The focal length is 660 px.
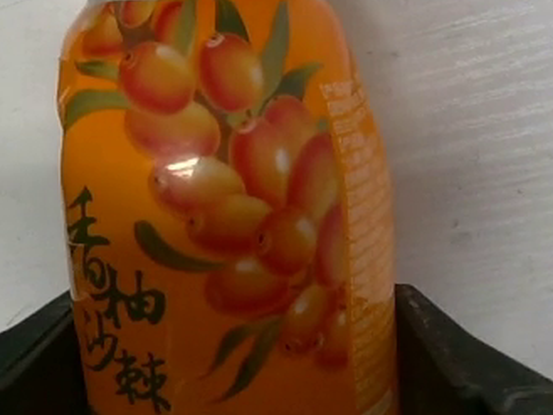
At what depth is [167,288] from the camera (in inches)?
3.89

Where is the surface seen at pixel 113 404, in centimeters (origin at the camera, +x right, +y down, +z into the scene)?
(-2.7, 3.2, 10.7)

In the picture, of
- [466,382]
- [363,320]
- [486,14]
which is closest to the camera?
[466,382]

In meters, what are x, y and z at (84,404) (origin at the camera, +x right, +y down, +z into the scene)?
(-0.035, 0.036, 0.121)

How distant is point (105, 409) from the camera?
0.355ft

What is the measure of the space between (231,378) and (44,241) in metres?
0.081

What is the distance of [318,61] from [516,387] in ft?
0.179

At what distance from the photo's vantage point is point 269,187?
0.098 m

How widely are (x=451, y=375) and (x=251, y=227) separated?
36 millimetres

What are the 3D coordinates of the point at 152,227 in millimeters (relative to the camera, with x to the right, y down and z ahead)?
(-18, 3, 97)

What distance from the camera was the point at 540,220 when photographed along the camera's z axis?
5.87 inches

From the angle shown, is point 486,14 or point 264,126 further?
point 486,14

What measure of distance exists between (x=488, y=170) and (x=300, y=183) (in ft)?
0.210

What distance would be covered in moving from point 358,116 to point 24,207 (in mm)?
92

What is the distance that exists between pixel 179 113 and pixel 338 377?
49mm

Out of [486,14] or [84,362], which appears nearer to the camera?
[84,362]

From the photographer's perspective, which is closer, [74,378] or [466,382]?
[466,382]

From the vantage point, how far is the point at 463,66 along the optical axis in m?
0.138

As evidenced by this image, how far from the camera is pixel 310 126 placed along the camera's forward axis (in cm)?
9.9

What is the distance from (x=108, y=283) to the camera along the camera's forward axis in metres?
0.101

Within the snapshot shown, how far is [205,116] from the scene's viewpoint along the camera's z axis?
0.313 feet

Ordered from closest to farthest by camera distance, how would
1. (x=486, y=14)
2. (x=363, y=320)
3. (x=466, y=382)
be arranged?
(x=466, y=382) → (x=363, y=320) → (x=486, y=14)

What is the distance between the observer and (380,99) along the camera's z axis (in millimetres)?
143
